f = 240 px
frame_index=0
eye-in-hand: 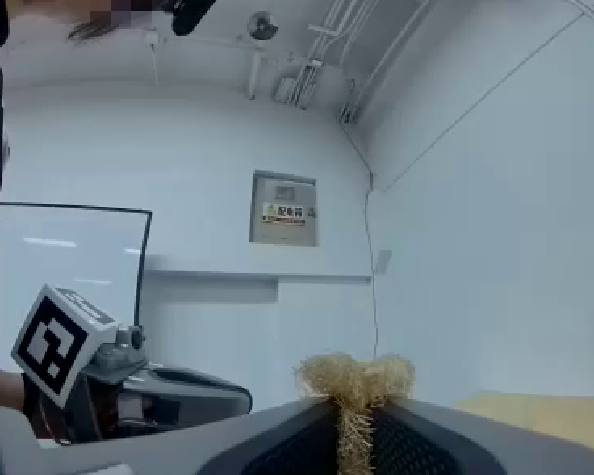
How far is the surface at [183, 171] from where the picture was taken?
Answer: about 1.70 metres
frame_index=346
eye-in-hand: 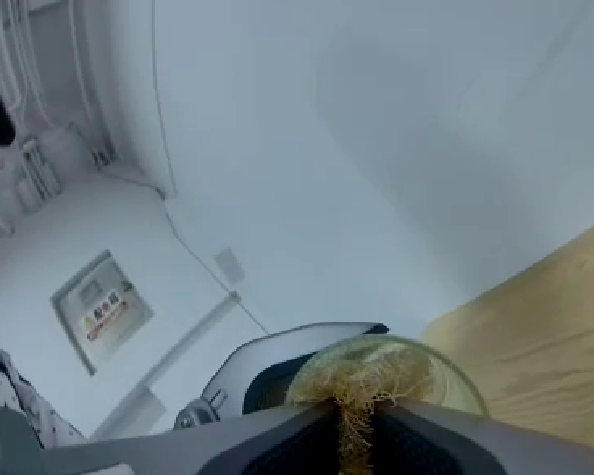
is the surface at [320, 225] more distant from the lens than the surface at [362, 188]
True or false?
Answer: true
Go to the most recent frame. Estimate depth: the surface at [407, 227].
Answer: about 0.50 metres
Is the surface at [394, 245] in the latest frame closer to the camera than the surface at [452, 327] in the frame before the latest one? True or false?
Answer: true
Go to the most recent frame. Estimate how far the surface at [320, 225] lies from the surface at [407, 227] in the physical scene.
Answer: about 0.27 metres
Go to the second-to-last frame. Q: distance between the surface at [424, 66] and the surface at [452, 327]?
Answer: about 1.75 metres
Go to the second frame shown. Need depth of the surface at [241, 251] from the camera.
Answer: about 1.23 metres
